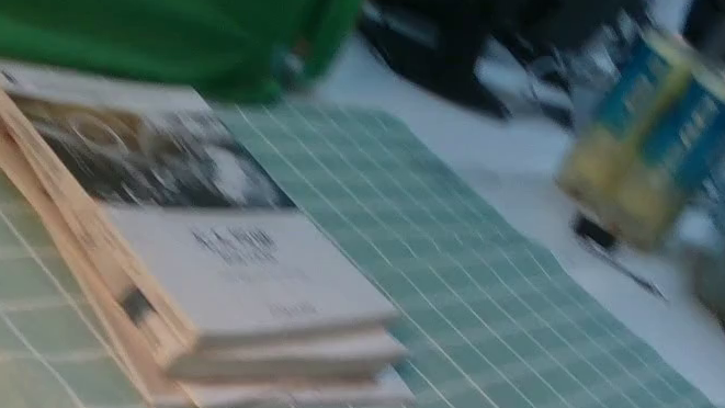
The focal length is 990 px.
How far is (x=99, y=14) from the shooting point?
0.791 metres

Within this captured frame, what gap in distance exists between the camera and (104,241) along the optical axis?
55.0 centimetres

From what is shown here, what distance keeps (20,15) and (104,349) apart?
0.321m

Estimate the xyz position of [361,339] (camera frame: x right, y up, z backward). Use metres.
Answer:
(-0.001, -0.086, -0.622)

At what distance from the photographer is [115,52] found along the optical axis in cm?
82.0

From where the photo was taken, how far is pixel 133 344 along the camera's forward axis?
1.747ft

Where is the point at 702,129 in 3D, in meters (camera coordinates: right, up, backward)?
(0.383, 0.083, -1.150)

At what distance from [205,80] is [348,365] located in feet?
1.285

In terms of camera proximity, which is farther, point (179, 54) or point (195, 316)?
point (179, 54)

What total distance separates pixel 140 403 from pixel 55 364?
5.0cm

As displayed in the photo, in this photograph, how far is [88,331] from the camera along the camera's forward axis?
0.550 meters

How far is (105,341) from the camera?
551mm

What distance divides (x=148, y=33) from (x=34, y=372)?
408 mm

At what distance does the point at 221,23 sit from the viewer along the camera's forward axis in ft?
2.900

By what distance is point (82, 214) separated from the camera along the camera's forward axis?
56.3 cm

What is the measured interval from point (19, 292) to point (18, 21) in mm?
281

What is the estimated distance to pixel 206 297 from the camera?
0.543m

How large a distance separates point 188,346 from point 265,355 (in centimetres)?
5.7

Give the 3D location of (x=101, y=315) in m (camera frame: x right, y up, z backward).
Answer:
(-0.147, -0.063, -0.549)
